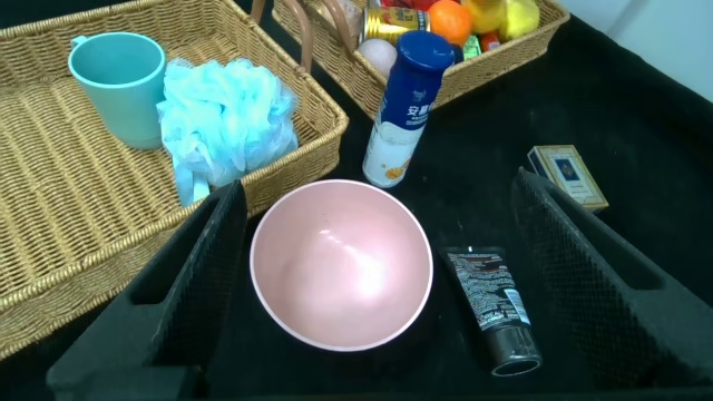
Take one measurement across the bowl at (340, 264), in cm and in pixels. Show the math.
Real size ≈ 14.9 cm
Edges: (250, 265), (432, 265)
Size in the image = 432 − 250 = 182 px
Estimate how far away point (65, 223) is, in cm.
33.8
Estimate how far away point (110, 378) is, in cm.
6.3
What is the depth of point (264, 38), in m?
0.433
